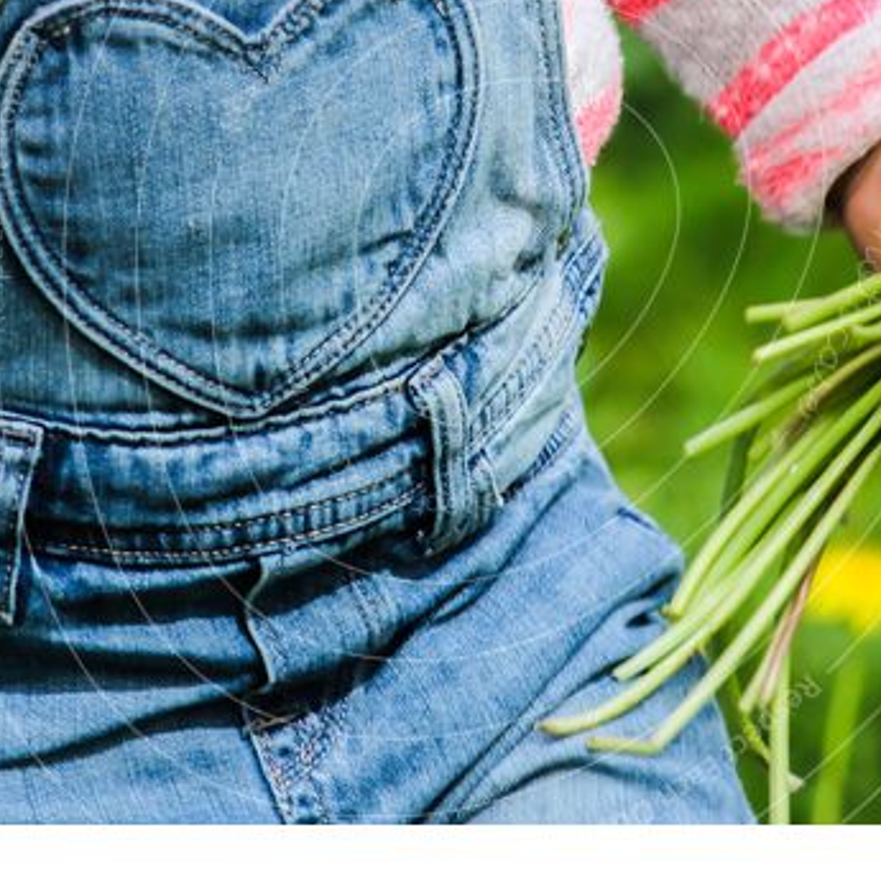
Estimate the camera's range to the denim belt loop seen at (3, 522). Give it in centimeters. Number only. 74.4
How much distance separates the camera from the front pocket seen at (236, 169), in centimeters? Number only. 73.7
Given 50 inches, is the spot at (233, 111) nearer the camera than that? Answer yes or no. yes
